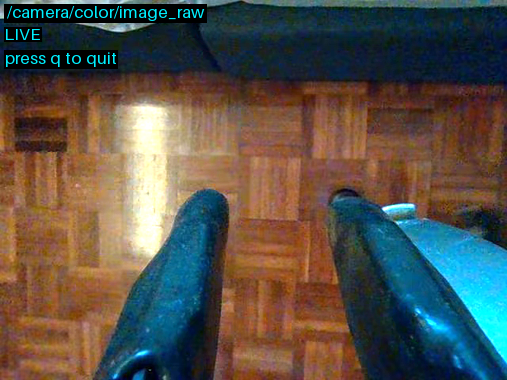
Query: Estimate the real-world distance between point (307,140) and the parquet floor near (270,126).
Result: approx 3.2 inches
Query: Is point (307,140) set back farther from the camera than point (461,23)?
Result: yes
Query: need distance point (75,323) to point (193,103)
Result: It's about 21.9 inches.
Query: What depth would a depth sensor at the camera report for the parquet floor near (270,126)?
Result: I'd say 26.0 inches.
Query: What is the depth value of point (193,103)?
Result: Roughly 26.5 inches.
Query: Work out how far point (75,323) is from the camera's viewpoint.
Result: Point (75,323) sits about 28.2 inches away.
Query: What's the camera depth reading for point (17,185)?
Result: Roughly 28.1 inches from the viewpoint.
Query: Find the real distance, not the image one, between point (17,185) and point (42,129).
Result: Estimated: 5.5 inches.
